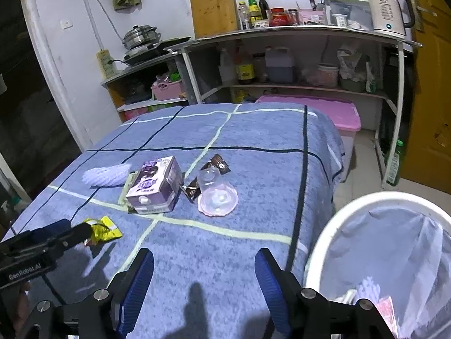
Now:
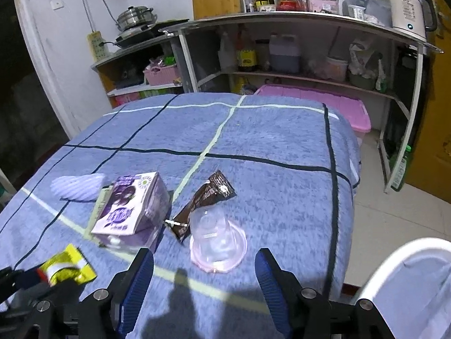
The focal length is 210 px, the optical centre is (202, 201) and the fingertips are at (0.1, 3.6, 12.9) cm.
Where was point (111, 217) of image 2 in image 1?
[140, 185]
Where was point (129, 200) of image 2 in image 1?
[153, 174]
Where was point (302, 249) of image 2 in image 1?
[277, 197]
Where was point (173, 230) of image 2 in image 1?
[186, 192]
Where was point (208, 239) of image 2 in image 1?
[211, 196]
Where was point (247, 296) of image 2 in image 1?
[239, 230]
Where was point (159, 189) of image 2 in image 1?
[175, 167]
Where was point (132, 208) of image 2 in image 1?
[156, 179]
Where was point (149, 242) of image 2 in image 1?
[168, 201]
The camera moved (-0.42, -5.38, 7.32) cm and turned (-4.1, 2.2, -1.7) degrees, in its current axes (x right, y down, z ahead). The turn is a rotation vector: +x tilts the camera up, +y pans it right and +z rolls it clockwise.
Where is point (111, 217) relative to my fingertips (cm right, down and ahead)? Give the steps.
Same point in image 1: (140, 185)
Lens distortion: small
Without the rotation = (140, 185) rotated by (4.1, -2.2, 1.7) degrees = (131, 167)
Disparity in y = 167 - 217 = -50 px
Pixels from centre = 167 - 201 = -34 px
Depth = (focal length * move down - pixels from centre * move ahead) / disparity = (210 * (-5.38) - (-34) * 7.32) / (-50) = (-1129.8 - (-248.88)) / (-50) = -880.92 / (-50) = 17.6 cm
Right of the camera: about -8.2 cm
Down from the camera: about 1.5 cm
From the fingertips = (right, down, depth) - fingertips = (-8.2, 1.5, 17.6) - (0.1, 3.6, 12.9) = (-8.3, -2.1, 4.7) cm
Between the fingers? no
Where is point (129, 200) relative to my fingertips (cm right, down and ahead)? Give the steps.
Same point in image 1: (153, 174)
Lens distortion: small
Without the rotation = (153, 174) rotated by (4.1, -2.2, 1.7) degrees = (145, 157)
Disparity in y = 157 - 200 = -43 px
Pixels from centre = 157 - 201 = -44 px
Depth = (focal length * move down - pixels from centre * move ahead) / disparity = (210 * (-5.38) - (-44) * 7.32) / (-43) = (-1129.8 - (-322.08)) / (-43) = -807.72 / (-43) = 18.8 cm
Right of the camera: about -6.9 cm
Down from the camera: about -0.1 cm
From the fingertips = (right, down, depth) - fingertips = (-6.9, -0.1, 18.8) - (0.1, 3.6, 12.9) = (-7.0, -3.7, 5.9) cm
Between the fingers? no
